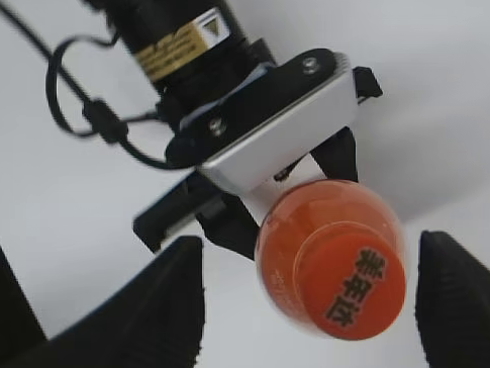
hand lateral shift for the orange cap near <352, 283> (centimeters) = 1 to the right
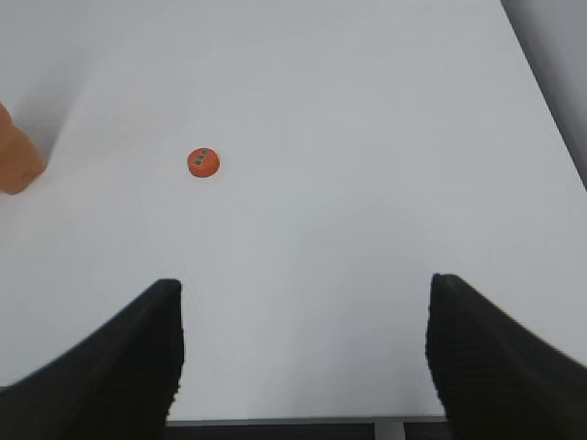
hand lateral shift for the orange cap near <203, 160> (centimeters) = 9 to the left
